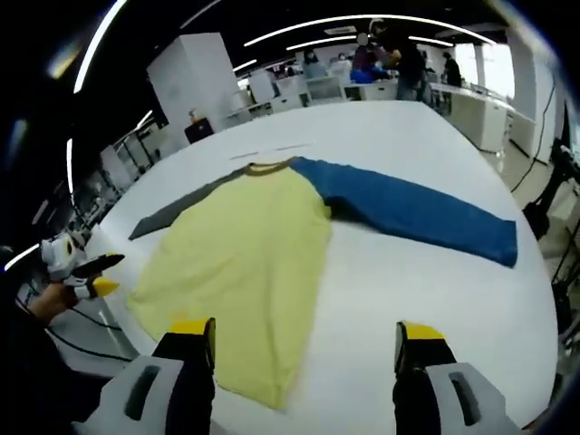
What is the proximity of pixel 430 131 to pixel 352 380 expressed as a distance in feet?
1.920

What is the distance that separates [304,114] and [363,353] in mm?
902

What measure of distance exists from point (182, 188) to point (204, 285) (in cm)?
46.5

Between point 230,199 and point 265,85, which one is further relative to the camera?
point 265,85

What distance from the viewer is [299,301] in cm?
18.6

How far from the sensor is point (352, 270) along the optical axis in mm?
200

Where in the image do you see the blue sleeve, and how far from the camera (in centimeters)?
(408,213), 22.6 centimeters

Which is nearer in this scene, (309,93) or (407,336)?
(407,336)

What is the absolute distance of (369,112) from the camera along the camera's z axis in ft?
1.961

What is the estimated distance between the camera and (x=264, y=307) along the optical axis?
19.4cm

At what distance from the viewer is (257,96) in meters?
2.003

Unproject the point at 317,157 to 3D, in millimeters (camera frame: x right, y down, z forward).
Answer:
(38, -170, 407)

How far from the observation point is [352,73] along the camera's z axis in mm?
1590

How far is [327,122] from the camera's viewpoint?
584mm

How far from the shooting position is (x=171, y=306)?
0.225 meters

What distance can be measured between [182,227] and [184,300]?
186 mm

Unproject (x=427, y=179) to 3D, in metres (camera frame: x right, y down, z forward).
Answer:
(0.213, -0.090, 0.265)

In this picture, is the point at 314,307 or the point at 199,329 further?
the point at 314,307
